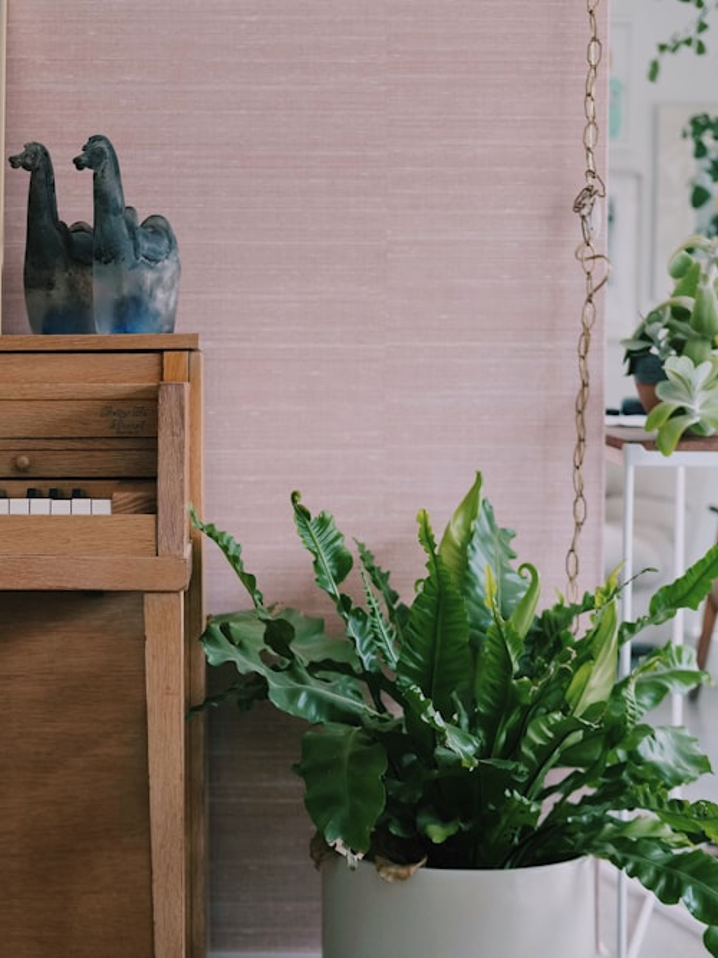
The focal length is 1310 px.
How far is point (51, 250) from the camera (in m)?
1.947
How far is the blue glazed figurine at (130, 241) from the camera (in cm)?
191.5
